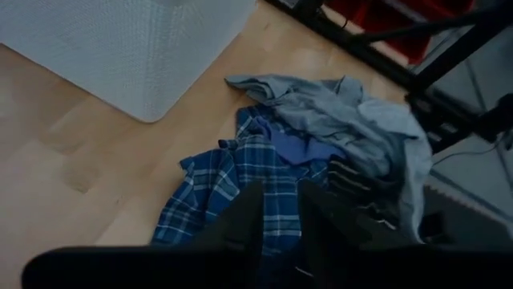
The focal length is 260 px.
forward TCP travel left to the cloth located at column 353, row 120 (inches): 12
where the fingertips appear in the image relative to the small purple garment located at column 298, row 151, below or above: below
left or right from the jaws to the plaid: left
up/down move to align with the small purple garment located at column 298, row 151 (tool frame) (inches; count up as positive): -3
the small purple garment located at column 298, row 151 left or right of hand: right
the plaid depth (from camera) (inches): 12
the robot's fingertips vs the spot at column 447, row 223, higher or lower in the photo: higher
